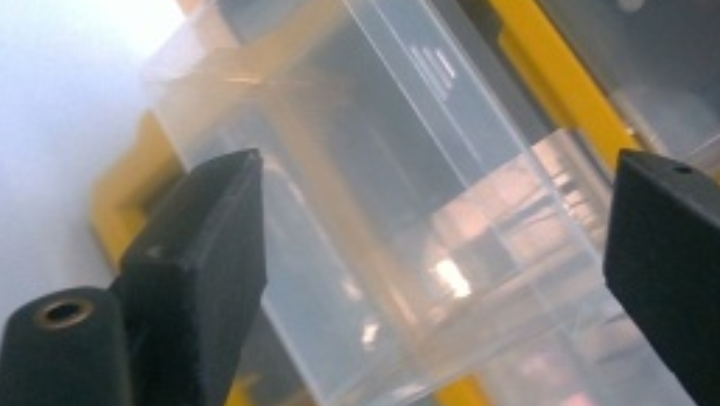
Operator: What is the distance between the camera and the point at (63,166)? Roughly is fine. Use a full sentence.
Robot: The camera sees the point at (63,166) at a depth of 30cm.
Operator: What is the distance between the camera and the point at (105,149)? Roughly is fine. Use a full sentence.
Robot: The camera sees the point at (105,149) at a depth of 32cm.
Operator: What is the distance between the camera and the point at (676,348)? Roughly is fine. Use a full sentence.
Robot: The camera sees the point at (676,348) at a depth of 8cm.
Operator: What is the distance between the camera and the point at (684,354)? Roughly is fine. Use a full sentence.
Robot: The camera sees the point at (684,354) at a depth of 8cm.
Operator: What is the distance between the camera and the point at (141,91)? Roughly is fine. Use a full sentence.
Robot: The camera sees the point at (141,91) at a depth of 37cm.
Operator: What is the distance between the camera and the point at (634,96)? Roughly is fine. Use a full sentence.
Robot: The camera sees the point at (634,96) at a depth of 19cm.
